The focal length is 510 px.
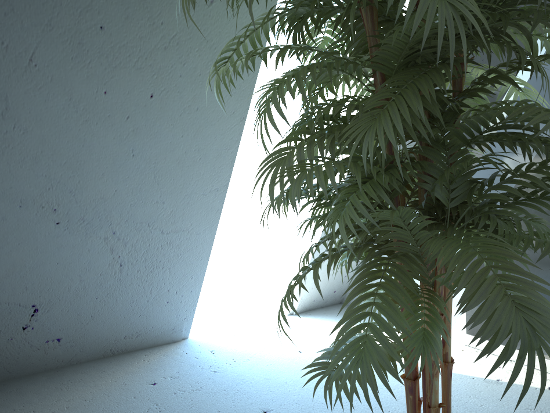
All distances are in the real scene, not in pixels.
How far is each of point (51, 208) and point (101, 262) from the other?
0.39 m

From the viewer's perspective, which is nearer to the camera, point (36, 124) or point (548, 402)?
point (36, 124)

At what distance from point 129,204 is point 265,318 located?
4.70ft

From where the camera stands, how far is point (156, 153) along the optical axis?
200cm

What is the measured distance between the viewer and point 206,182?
7.28 ft

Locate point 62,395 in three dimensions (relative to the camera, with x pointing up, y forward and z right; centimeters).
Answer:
(-83, 227, -94)

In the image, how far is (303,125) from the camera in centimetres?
108

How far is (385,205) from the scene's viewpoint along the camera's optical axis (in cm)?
120

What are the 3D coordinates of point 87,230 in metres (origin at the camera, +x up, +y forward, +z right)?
(-0.10, 2.10, -0.76)

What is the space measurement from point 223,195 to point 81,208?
612 millimetres

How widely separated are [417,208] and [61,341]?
196 centimetres

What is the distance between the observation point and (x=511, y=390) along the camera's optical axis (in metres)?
2.10

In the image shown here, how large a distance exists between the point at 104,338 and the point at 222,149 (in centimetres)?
120

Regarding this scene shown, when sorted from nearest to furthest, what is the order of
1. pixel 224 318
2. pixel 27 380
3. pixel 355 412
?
pixel 355 412
pixel 27 380
pixel 224 318

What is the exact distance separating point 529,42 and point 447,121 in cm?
21

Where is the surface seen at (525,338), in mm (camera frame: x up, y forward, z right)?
(-192, 747, 363)

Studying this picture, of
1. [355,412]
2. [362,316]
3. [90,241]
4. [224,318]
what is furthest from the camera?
[224,318]

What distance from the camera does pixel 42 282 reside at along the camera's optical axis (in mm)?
2166

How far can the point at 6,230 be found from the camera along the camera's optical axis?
192cm

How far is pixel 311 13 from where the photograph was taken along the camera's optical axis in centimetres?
109

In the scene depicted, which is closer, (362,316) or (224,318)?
(362,316)

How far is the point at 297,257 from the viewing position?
3095mm

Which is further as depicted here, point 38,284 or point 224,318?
point 224,318
